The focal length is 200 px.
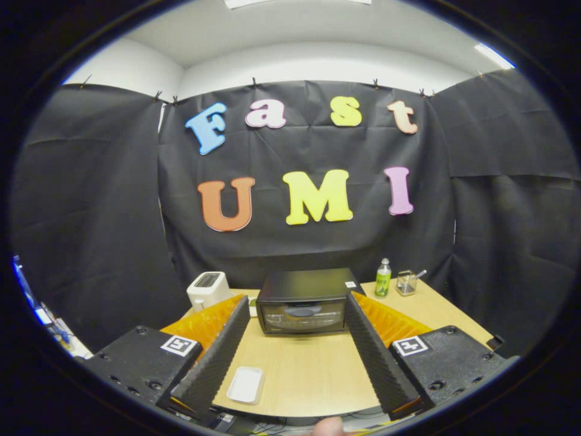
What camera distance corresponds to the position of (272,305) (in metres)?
0.522

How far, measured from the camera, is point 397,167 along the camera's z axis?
3.208ft

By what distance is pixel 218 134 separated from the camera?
0.984 m

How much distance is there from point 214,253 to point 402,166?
1.228 metres

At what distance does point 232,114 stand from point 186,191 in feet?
1.926

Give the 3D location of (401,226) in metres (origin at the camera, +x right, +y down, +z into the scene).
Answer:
(0.649, 0.053, 1.010)

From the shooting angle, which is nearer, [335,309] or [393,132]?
[335,309]

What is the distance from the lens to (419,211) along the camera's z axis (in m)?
0.995

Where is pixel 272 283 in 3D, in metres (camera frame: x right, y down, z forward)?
(-0.066, 0.260, 0.646)

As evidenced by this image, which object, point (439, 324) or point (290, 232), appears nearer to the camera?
point (439, 324)

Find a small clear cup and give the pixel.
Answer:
[407,282]

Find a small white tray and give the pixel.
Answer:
[245, 384]

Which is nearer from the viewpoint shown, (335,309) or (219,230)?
(335,309)

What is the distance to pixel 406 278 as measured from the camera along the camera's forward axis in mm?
689

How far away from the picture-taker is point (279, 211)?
3.363 ft

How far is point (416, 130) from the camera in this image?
3.088 feet

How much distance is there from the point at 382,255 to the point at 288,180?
2.375ft

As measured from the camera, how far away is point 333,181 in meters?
1.016

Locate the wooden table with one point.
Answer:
(300, 369)

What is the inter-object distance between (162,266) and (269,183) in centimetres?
82.4

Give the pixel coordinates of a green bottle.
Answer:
(383, 278)

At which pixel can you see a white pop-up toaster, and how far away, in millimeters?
[209, 288], 660 millimeters

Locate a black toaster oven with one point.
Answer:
(303, 301)
